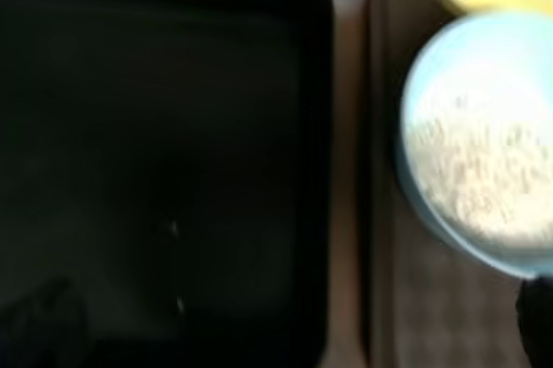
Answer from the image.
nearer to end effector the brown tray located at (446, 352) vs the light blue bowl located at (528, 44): the brown tray
